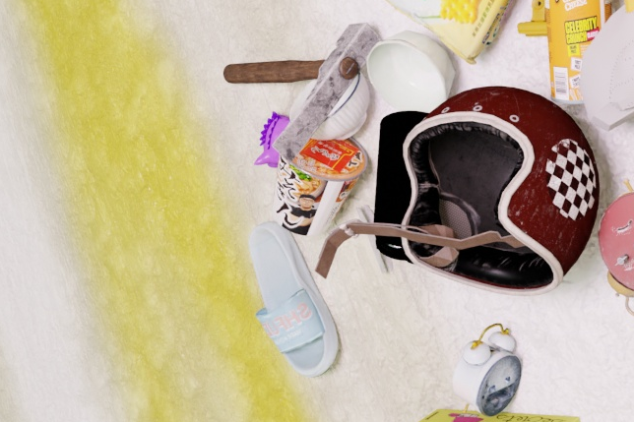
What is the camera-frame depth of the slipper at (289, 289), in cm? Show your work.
Opposite edges: (253, 228), (324, 373)
Real size across the line of sight ~ 24.0 cm
Size in the image = sqrt((324 - 253)**2 + (373 - 228)**2) = 161 px
Focal length ~ 900 px
Depth = focal length * real size / size in the image = 900 * 24.0 / 161 = 134.2 cm
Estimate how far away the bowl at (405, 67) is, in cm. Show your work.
Opposite edges: (366, 71), (456, 71)
Real size across the line of sight ~ 11.5 cm
Size in the image = 456 - 366 = 90 px
Depth = focal length * real size / size in the image = 900 * 11.5 / 90 = 115.0 cm
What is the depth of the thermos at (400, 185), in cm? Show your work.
Opposite edges: (404, 111), (385, 255)
Real size across the line of sight ~ 18.6 cm
Size in the image = sqrt((404 - 385)**2 + (255 - 111)**2) = 145 px
Depth = focal length * real size / size in the image = 900 * 18.6 / 145 = 115.4 cm
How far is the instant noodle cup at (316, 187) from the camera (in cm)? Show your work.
Opposite edges: (312, 138), (312, 236)
Real size across the line of sight ~ 13.6 cm
Size in the image = 236 - 138 = 98 px
Depth = focal length * real size / size in the image = 900 * 13.6 / 98 = 124.9 cm
